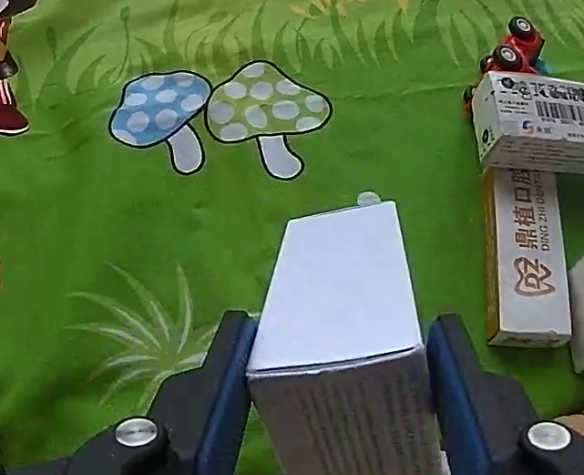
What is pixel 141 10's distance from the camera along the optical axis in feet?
0.963

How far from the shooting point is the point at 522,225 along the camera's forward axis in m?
0.212

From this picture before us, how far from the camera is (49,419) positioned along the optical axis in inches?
6.94

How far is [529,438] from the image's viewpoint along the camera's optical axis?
0.242 ft

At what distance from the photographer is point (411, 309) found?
0.362 ft

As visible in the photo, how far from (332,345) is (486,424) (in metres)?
0.035

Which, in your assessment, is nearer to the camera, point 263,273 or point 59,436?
point 59,436

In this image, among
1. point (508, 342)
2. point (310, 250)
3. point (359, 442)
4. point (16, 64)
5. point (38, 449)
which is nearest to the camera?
point (359, 442)

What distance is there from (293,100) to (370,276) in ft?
0.514

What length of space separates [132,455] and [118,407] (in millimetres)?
120

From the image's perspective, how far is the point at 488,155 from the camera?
21.6 cm

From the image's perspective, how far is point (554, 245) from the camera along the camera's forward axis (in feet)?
0.683

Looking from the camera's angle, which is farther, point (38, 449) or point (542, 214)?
point (542, 214)

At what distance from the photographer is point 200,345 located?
0.202m

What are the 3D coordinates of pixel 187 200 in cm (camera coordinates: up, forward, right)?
(1.5, 22.9, -4.3)

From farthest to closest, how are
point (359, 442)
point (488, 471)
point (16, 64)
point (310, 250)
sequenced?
1. point (16, 64)
2. point (310, 250)
3. point (359, 442)
4. point (488, 471)

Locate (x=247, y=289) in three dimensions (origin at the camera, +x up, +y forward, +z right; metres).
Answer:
(-0.020, 0.213, -0.017)

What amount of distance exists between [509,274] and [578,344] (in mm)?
40

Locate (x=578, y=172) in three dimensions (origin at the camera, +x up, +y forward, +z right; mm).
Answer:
(27, 223, 126)

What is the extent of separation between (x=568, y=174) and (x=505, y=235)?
0.063 meters

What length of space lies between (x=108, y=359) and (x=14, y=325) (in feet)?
0.127

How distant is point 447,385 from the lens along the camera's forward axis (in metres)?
0.096

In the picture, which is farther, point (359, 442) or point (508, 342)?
point (508, 342)
